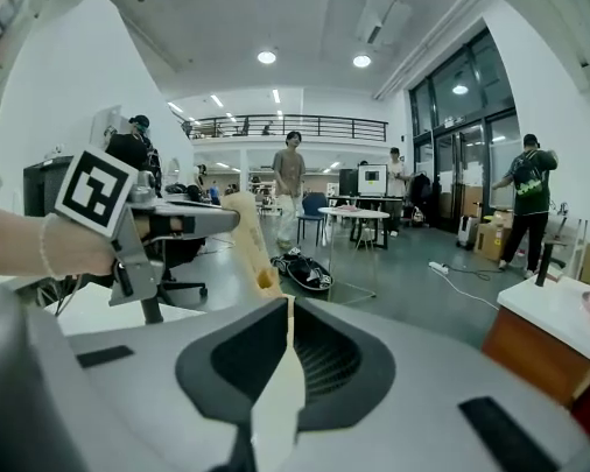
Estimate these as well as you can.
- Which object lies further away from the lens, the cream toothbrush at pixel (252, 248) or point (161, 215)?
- The cream toothbrush at pixel (252, 248).
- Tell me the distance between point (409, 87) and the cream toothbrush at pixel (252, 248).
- 643cm.
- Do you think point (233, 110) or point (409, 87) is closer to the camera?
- Point (409, 87).
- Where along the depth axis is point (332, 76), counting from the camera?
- 437cm.
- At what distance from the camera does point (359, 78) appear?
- 428cm.
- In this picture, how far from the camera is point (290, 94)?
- 544cm.
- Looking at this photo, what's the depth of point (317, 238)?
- 267cm.
